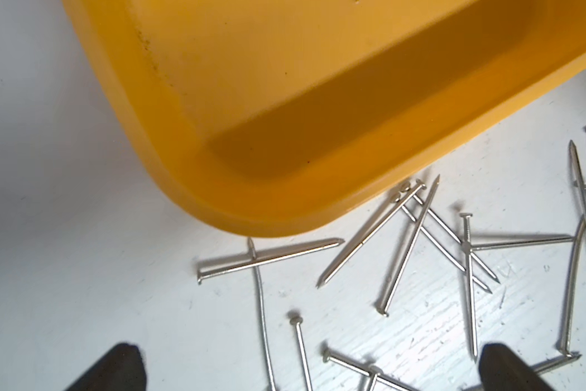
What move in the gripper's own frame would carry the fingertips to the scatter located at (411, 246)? 5.0 cm to the right; 4.5 cm down; 9.2 cm forward
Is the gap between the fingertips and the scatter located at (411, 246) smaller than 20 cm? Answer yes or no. yes
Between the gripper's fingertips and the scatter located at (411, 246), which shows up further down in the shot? the gripper's fingertips
